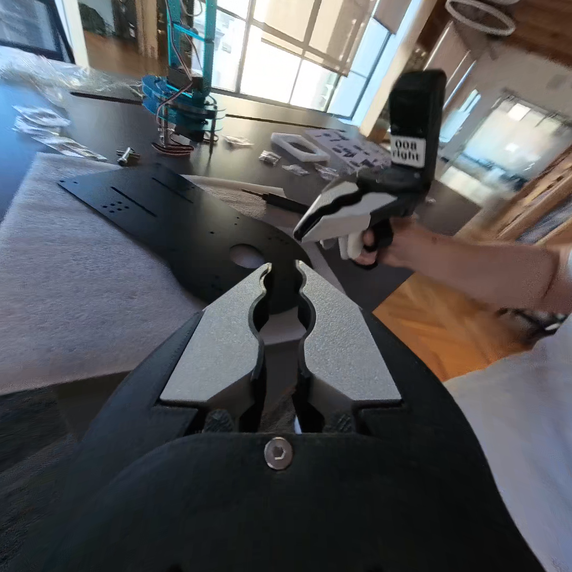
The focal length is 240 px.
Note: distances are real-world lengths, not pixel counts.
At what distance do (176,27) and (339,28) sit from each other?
18.867ft

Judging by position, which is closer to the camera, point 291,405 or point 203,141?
point 291,405

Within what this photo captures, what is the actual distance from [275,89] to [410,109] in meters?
5.14

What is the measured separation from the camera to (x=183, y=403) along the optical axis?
64 mm

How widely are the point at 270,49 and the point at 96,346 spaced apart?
506.3cm

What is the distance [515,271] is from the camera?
0.887 ft

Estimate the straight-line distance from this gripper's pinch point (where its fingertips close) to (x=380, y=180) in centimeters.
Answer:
16.6

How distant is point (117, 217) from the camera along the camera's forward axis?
0.24m

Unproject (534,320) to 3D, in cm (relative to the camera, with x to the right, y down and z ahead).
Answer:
(265.6, 37.0, 256.0)

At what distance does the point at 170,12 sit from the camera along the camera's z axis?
31.2 centimetres

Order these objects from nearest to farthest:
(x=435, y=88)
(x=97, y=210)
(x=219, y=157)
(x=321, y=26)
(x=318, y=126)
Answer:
(x=435, y=88)
(x=97, y=210)
(x=219, y=157)
(x=318, y=126)
(x=321, y=26)

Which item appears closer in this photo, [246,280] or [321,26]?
[246,280]

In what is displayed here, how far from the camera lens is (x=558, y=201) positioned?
347.7cm

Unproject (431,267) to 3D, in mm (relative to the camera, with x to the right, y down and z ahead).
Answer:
(182, -23, 299)

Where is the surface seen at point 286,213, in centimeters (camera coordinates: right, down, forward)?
(0.0, -11.2, 37.1)

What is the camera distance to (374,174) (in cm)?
26.2

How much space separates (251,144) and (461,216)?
24.70 inches

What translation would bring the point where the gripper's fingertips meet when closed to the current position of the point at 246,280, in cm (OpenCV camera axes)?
(-1.8, 1.2, -3.9)

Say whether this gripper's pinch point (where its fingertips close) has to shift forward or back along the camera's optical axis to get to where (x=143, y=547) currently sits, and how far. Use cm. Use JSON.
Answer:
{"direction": "back", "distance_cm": 11.4}

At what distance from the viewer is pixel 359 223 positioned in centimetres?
21.6

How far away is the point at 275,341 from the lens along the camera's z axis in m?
0.21

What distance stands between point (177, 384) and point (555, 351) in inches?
9.54

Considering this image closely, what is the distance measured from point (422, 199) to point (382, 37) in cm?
714.3

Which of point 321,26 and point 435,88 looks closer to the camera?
point 435,88

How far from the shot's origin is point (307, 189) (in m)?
0.47

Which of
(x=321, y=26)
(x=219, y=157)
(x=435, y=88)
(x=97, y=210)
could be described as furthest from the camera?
(x=321, y=26)

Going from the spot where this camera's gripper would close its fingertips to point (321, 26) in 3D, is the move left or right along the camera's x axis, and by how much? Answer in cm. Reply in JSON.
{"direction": "right", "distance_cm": 59.1}
